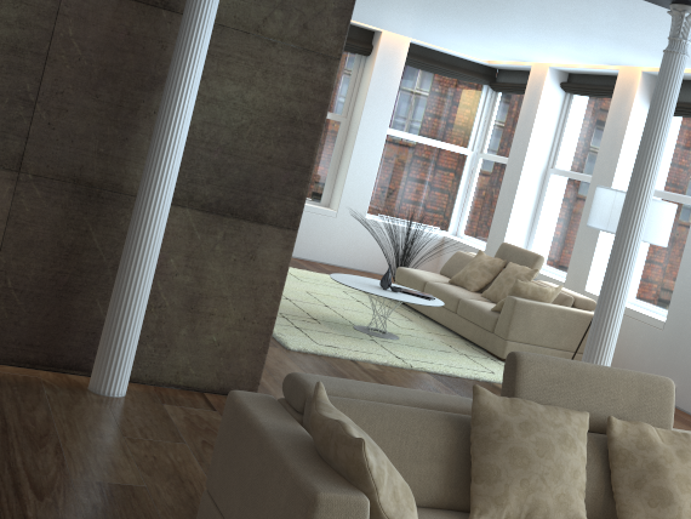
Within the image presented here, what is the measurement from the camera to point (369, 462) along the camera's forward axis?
3.14m

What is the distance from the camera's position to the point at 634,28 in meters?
8.34

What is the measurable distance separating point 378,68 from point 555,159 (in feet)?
8.25

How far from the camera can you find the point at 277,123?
600cm

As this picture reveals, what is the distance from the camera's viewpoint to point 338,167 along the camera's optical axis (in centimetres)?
1375

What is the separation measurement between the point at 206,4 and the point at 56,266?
158cm

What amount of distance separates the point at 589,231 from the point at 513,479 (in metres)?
7.62

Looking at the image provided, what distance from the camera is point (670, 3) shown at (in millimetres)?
6493

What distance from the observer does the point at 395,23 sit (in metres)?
12.1

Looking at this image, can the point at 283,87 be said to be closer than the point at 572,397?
No

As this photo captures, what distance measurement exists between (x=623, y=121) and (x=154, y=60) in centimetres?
646

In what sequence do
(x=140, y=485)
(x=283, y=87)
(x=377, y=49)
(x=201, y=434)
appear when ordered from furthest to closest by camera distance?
(x=377, y=49)
(x=283, y=87)
(x=201, y=434)
(x=140, y=485)

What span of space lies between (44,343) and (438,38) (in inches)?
305

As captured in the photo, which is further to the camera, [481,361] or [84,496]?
[481,361]

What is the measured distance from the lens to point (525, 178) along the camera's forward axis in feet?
41.4

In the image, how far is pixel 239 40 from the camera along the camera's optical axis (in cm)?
584

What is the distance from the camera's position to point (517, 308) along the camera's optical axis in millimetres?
9417

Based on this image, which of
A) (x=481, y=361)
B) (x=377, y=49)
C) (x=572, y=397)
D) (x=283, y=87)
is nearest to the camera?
(x=572, y=397)

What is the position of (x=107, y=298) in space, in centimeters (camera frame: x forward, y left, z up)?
(587, 127, -21)

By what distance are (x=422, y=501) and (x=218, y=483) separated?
0.72 m

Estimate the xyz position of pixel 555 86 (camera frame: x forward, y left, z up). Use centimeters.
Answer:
(1251, -249, 204)

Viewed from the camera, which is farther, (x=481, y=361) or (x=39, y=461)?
(x=481, y=361)

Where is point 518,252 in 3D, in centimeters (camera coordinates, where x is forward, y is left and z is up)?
(1090, -176, 7)
